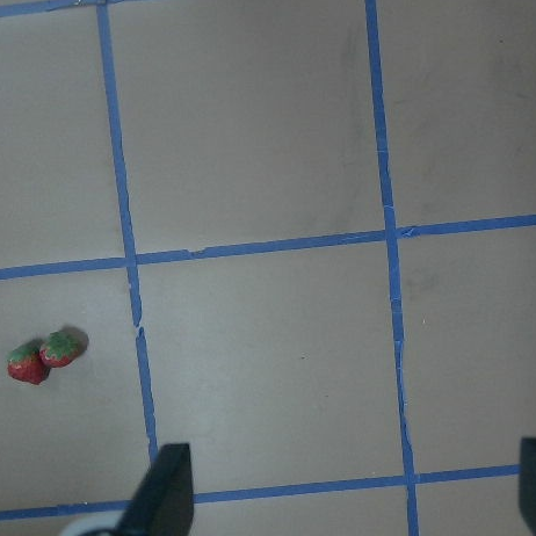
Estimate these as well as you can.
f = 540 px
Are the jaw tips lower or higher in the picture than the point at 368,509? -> higher
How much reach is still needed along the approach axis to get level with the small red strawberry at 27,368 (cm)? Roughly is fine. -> 32
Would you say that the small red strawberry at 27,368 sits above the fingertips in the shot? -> yes
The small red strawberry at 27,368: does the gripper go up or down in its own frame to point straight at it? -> down
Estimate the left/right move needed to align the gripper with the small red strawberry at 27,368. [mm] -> left: 273
